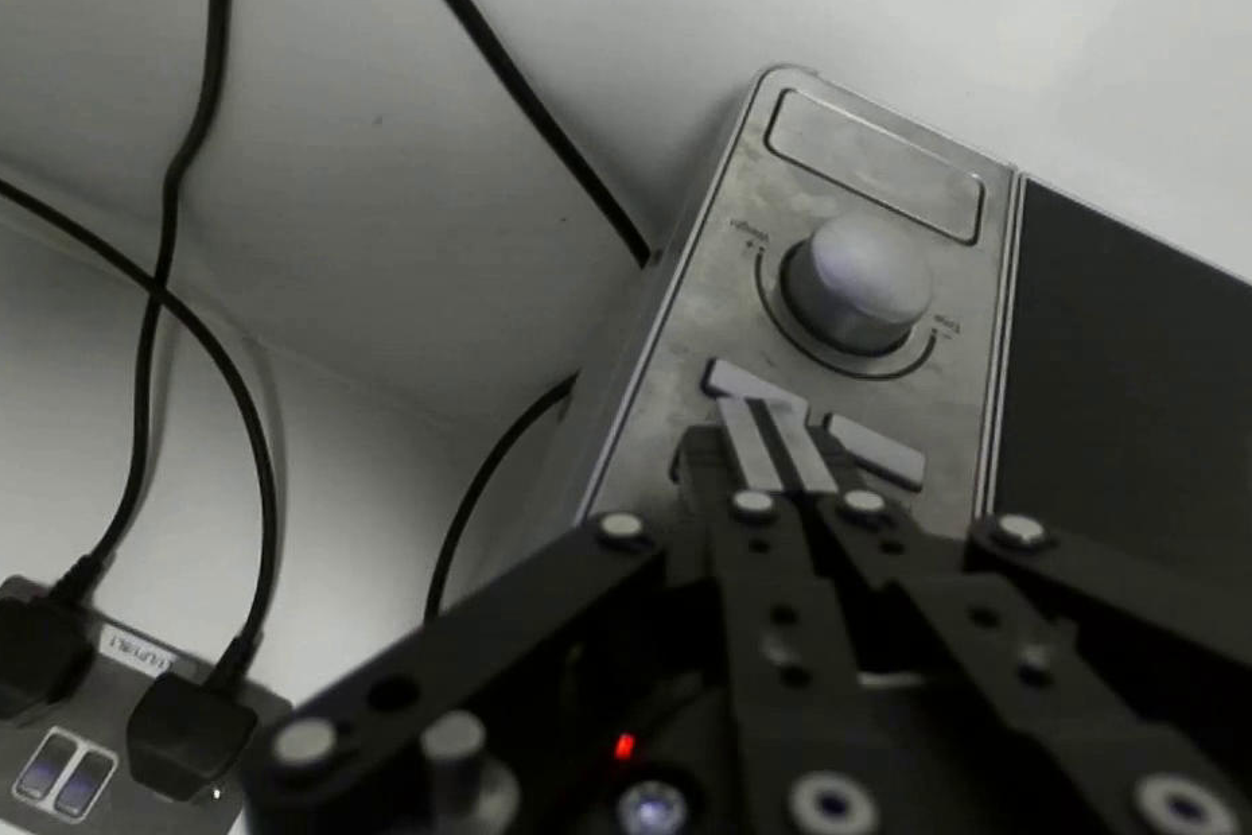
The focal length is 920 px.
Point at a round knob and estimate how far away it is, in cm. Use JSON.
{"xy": [859, 284], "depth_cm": 20.2}
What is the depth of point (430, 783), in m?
0.09
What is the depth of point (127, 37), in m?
0.37
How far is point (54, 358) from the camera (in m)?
0.47
